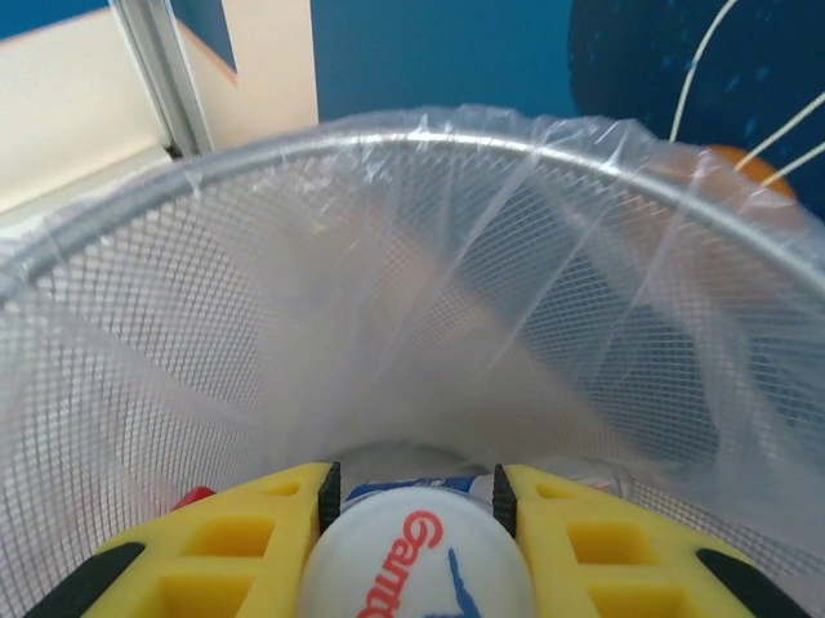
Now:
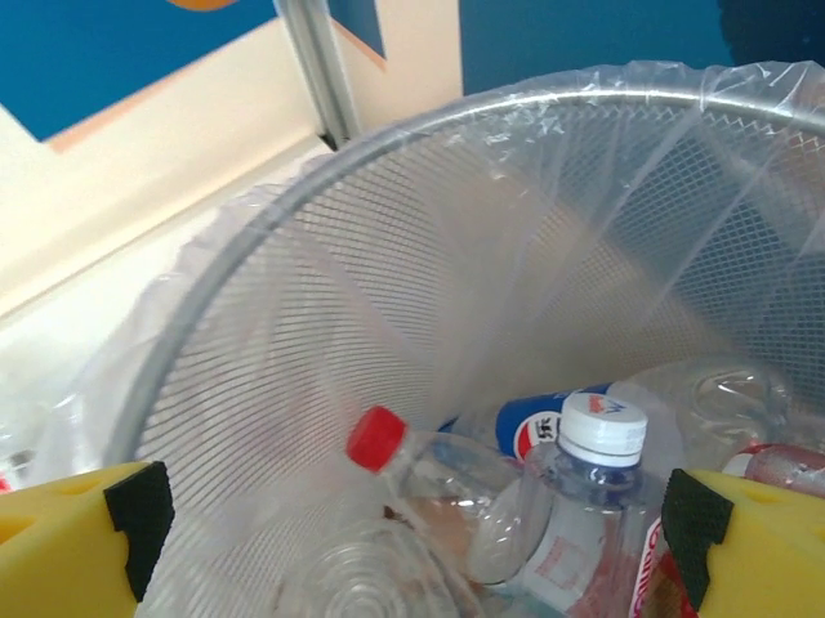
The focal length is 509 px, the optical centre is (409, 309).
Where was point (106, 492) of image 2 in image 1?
on the gripper
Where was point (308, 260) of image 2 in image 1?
[66, 338]
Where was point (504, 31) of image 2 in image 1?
[344, 54]
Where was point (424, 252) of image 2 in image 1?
[242, 310]
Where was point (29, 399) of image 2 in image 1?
out of view
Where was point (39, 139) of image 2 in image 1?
out of view
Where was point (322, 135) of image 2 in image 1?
[168, 147]
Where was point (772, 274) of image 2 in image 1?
[610, 327]
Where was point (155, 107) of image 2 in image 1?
out of view
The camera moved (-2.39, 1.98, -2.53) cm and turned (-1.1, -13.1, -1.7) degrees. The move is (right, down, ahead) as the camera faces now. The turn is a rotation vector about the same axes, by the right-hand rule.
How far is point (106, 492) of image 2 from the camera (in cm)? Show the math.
Same point in image 1: it moves with the camera, so can't triangulate
Depth by eye ≈ 7.7 cm
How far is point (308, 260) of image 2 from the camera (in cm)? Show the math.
Same point in image 1: (66, 338)
Lens distortion: small
Without the rotation = (66, 338) rotated by (1.1, 13.1, 1.7) degrees = (215, 318)
Disparity in x = 215 - 308 = -93 px
Pixels from centre = 215 - 409 = -194 px
Depth = (focal length × move right - pixels from centre × move ahead) / disparity = (509 × (-2.39) - (-194) × (-2.53)) / (-93) = (-1216.51 - 490.82) / (-93) = -1707.33 / (-93) = 18.4 cm
